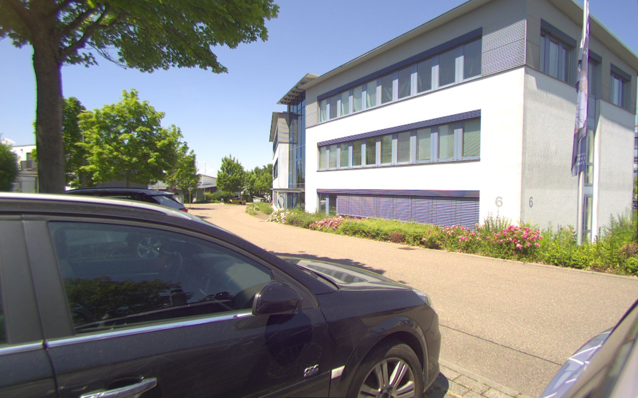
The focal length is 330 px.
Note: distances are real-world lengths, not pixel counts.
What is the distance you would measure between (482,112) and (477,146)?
1341mm

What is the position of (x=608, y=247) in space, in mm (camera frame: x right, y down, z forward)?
(6949, 1183, 7789)

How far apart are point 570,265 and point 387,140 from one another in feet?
37.6

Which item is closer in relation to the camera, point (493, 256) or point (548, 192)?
point (493, 256)

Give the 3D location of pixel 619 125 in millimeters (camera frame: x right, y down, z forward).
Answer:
(16058, -3542, 17391)

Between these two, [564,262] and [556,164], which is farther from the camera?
[556,164]

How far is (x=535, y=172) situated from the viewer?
12501mm

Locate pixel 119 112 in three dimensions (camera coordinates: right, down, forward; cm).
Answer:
(-1303, -530, 2205)

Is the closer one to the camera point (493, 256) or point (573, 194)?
point (493, 256)

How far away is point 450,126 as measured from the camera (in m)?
14.9

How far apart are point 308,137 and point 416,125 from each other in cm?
1010

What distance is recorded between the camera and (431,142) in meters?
15.5

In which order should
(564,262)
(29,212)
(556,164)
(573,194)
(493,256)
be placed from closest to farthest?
(29,212) < (564,262) < (493,256) < (556,164) < (573,194)

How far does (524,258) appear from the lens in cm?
862

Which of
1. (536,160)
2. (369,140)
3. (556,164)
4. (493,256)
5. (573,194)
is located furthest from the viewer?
(369,140)

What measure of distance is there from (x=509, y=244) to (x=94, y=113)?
23.5 meters

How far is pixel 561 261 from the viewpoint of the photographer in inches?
315

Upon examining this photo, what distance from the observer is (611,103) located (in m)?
16.6

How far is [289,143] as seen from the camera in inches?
1284

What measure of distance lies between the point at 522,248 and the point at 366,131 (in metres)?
11.7

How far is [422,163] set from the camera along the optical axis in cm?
1591

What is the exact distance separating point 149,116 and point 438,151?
18929 mm

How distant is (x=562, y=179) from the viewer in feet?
45.2
